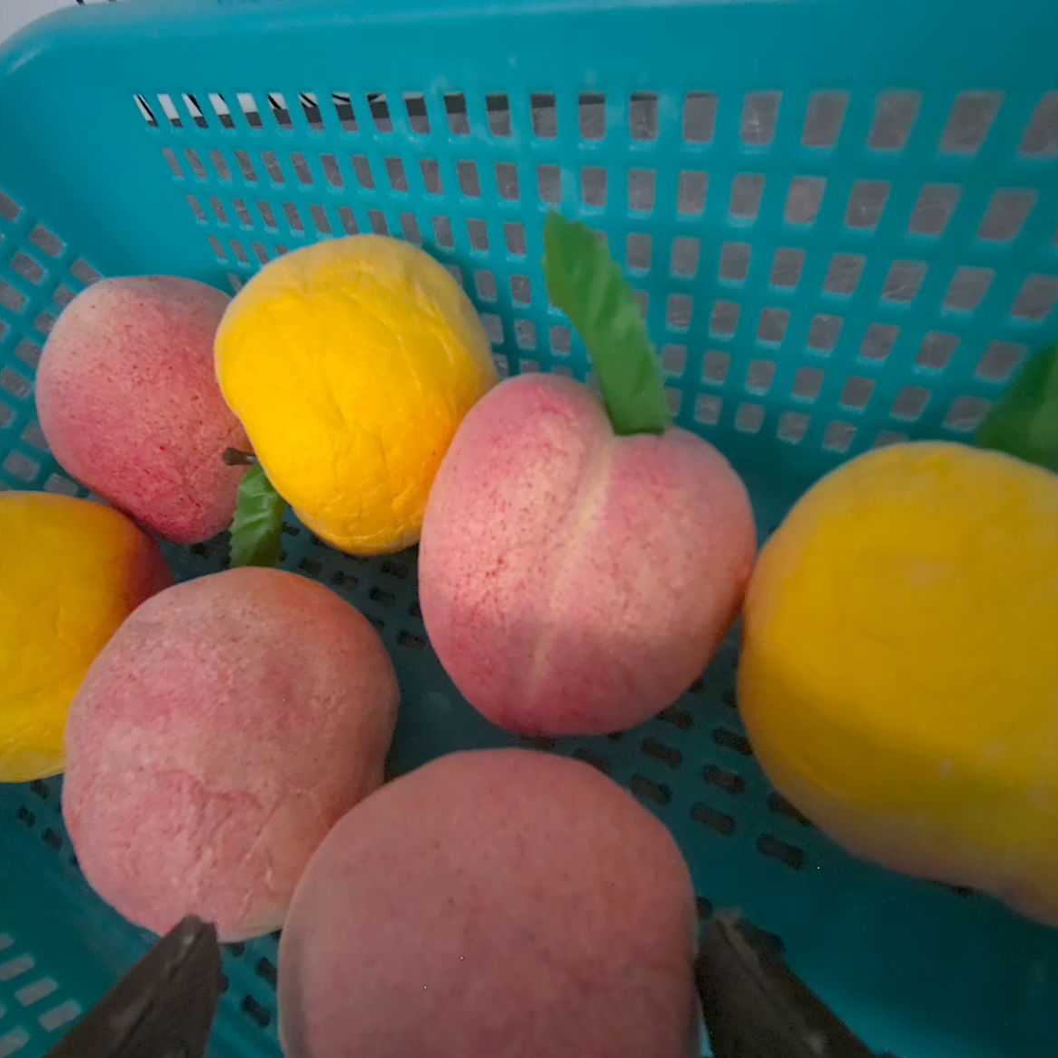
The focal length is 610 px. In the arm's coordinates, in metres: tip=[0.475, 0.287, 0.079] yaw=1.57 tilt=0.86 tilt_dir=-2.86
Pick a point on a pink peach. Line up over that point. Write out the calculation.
Pink peach: pixel (488, 899)
Where the gripper would land: (491, 890)
Gap right in the picture ≈ 0.001 m
Gap up in the picture ≈ 0.000 m
Picture right, in the arm's axes = (cos(yaw), sin(yaw)) = (cos(1.57), sin(1.57)) = (0.001, 1.000)
Picture up, in the arm's axes = (-sin(yaw), cos(yaw)) = (-1.000, 0.001)
Move = gap right × picture right + gap up × picture up = 0.001 × (0.001, 1.000) + 0.000 × (-1.000, 0.001) = (0.000, 0.001) m
Goal = tip + move = (0.475, 0.287) + (0.000, 0.001) = (0.475, 0.288) m
Length of the move = √(0.000² + 0.001²) = 0.001 m
Lined up before moving (within 0.02 m)? 0.001 < 0.02, so yes
